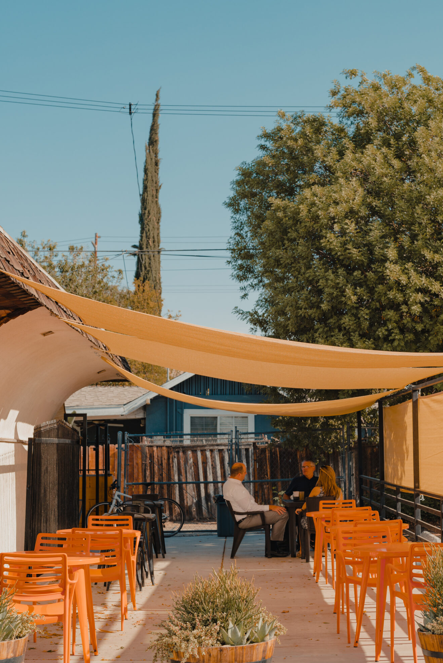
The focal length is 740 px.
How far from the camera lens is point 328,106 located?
14.4m

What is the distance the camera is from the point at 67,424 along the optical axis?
10.8 m

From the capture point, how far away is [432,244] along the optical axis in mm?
11984

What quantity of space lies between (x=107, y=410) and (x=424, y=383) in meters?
13.0

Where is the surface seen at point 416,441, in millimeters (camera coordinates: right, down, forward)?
(2219, 1252, 8315)

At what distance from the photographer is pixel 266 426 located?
2016cm

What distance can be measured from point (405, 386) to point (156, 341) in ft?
12.0

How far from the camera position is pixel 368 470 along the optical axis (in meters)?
12.4

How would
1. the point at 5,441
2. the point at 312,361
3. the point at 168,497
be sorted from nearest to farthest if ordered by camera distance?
the point at 312,361
the point at 5,441
the point at 168,497

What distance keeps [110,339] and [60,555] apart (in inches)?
82.2

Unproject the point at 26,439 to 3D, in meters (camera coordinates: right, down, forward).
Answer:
(-2.35, 1.31, 8.92)

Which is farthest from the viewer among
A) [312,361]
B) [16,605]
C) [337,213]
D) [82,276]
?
[82,276]

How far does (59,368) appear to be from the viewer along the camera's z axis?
9245mm

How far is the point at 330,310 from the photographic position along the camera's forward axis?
505 inches

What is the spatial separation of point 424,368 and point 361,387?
1.35 metres

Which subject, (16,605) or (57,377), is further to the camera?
(57,377)

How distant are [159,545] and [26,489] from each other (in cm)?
256

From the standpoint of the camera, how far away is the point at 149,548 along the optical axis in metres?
8.44

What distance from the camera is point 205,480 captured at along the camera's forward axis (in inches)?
623

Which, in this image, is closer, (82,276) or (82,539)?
(82,539)

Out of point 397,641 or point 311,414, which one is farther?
point 311,414

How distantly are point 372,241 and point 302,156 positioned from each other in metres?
2.79

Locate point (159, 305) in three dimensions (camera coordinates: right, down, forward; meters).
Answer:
(-2.95, -1.24, 35.51)
